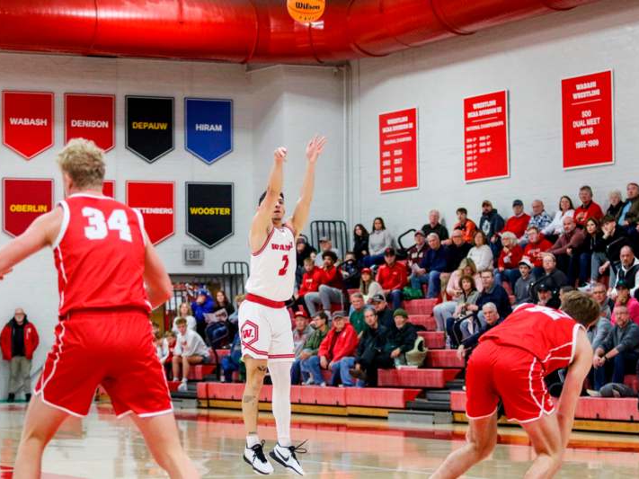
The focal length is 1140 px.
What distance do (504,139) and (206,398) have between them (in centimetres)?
765

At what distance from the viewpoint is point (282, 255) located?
9898 millimetres

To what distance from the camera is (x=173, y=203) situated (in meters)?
26.7

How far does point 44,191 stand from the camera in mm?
25925

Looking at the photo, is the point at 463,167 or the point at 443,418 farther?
the point at 463,167

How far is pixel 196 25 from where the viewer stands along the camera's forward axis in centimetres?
2370

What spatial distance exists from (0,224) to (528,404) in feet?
68.9

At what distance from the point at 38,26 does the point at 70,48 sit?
2.91 feet

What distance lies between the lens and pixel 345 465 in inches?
404

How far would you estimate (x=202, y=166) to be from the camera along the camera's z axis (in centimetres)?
2698

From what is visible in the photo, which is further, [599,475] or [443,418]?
[443,418]

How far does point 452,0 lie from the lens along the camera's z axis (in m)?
21.2

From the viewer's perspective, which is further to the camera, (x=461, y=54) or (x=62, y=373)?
(x=461, y=54)

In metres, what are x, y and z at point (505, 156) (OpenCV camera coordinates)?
(3.61, -1.60, 22.18)

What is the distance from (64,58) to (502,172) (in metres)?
10.6

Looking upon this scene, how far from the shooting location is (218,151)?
27073 millimetres

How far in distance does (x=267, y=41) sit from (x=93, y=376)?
19669 millimetres

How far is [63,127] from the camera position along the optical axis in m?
26.0

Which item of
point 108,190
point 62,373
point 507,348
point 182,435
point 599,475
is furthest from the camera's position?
point 108,190

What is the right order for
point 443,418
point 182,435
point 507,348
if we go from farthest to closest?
point 443,418
point 182,435
point 507,348

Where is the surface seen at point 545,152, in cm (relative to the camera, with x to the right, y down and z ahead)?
(421, -163, 2137)

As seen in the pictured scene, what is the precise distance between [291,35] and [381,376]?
8.96m

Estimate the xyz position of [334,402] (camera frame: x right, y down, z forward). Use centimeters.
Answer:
(25, 264, 1856)
